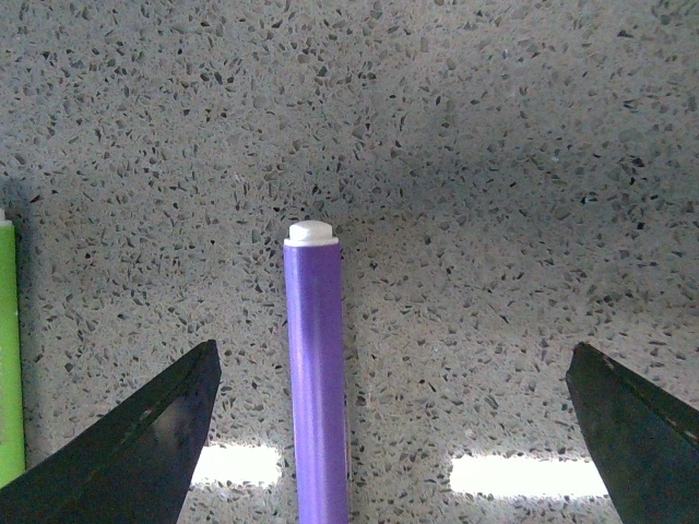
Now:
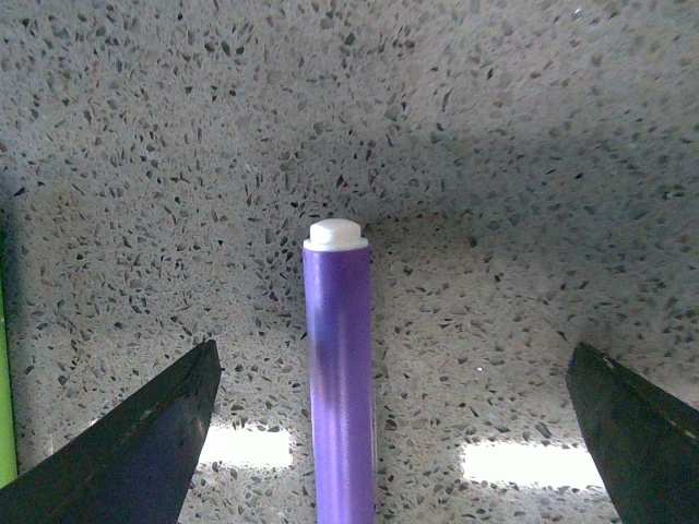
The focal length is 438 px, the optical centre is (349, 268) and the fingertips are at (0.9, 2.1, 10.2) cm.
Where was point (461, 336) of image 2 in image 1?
[419, 321]
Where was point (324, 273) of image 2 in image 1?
[302, 265]
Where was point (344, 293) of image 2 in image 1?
[319, 284]
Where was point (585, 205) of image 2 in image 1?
[519, 209]
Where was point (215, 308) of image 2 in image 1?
[208, 300]
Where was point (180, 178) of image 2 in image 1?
[178, 187]
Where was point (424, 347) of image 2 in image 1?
[388, 331]
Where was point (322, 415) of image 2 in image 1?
[301, 394]
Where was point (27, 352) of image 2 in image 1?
[37, 342]
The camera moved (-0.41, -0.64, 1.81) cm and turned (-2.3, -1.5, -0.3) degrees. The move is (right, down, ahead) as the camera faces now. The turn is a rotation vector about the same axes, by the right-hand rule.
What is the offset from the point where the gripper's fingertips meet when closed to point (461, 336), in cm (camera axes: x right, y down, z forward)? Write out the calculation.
In image 1: (419, 321)
Lens distortion: small
Without the rotation = (419, 321) rotated by (2.3, 1.5, 0.3) degrees = (430, 304)
Shift in y = 304 - 336 = -32 px
Pixels from centre = 304 - 268 = 36 px
Depth = (focal length · move down - pixels from centre · move ahead) / shift = (438 · (-0.64) - 36 · 1.81) / (-32) = (-280.32 - 65.16) / (-32) = -345.48 / (-32) = 10.8 cm
Right of the camera = (x - centre x) · depth / focal length = (461 - 349) · 10.8 / 438 = 2.8 cm
Down from the camera = (y - centre y) · depth / focal length = (336 - 268) · 10.8 / 438 = 1.7 cm
From the fingertips = (right, down, depth) - fingertips = (2.8, 1.7, 10.8) - (0.9, 2.1, 10.2) = (1.9, -0.4, 0.6) cm
Would closing now pinch that exact spot? maybe
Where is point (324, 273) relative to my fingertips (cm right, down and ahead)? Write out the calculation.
In image 1: (302, 265)
Lens distortion: small
Without the rotation = (302, 265) rotated by (2.3, 1.5, 0.3) degrees = (314, 247)
Shift in y = 247 - 273 = -26 px
Pixels from centre = 247 - 268 = -21 px
Depth = (focal length · move down - pixels from centre · move ahead) / shift = (438 · (-0.64) - (-21) · 1.81) / (-26) = (-280.32 - (-38.01)) / (-26) = -242.31 / (-26) = 9.3 cm
Right of the camera = (x - centre x) · depth / focal length = (324 - 349) · 9.3 / 438 = -0.5 cm
Down from the camera = (y - centre y) · depth / focal length = (273 - 268) · 9.3 / 438 = 0.1 cm
From the fingertips = (right, down, depth) - fingertips = (-0.5, 0.1, 9.3) - (0.9, 2.1, 10.2) = (-1.4, -2.0, -0.9) cm
Would closing now pinch that exact spot? no
